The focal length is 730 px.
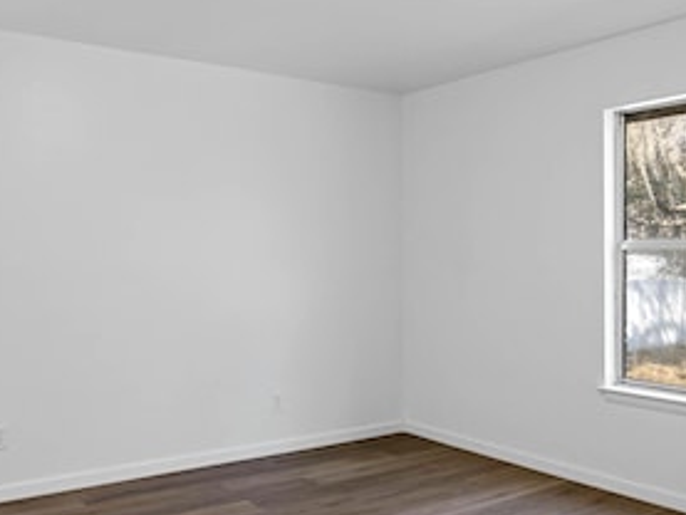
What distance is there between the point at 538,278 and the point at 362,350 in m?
1.41

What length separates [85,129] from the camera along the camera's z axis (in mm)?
4100

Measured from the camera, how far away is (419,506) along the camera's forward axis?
3.95 m

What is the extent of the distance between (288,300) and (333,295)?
39cm

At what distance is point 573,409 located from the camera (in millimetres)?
4510

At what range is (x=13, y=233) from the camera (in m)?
3.83

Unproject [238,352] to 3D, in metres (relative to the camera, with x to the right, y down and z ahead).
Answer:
(-0.71, 0.63, 4.78)

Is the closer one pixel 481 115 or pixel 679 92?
pixel 679 92

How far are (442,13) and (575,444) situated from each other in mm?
2593

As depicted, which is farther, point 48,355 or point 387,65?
point 387,65

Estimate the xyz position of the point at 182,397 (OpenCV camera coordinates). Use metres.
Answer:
(-1.03, 0.88, 4.50)

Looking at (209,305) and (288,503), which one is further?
(209,305)

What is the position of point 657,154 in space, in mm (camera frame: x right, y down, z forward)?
(1729, -575, 4316)

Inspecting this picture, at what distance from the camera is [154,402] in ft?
14.4

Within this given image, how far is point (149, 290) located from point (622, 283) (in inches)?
110

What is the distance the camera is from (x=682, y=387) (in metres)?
4.19

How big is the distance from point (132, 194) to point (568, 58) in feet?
8.96

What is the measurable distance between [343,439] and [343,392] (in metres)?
0.33

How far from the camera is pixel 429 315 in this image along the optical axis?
5448 mm

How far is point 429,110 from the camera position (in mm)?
5430

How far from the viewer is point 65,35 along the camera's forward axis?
3.94 metres
